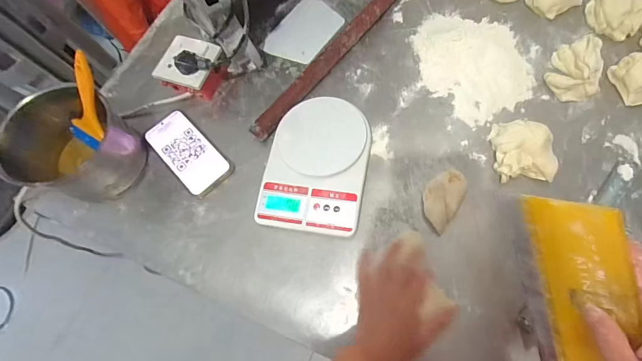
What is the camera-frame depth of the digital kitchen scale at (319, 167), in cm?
56.5
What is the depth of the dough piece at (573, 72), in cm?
59.6
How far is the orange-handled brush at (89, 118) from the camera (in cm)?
53.3
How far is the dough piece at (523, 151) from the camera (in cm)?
55.3
